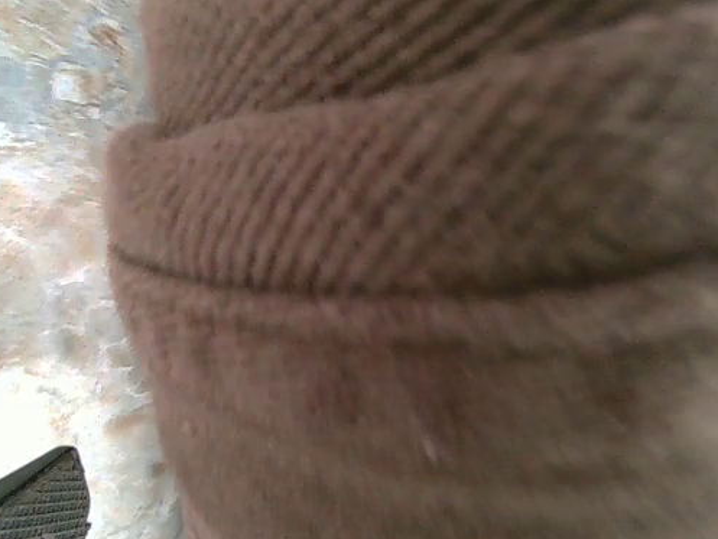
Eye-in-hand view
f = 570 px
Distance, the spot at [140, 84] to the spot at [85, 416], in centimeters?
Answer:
7.1
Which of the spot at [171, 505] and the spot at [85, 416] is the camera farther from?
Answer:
spot at [171, 505]
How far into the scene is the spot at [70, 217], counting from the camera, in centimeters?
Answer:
10.9
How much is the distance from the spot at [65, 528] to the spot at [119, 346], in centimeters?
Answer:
4.2
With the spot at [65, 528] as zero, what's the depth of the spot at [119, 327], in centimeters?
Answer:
3.3
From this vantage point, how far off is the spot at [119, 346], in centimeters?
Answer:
12.2
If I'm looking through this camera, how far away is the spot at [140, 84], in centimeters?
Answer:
11.4
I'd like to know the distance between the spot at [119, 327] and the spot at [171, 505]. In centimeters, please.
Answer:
5.2
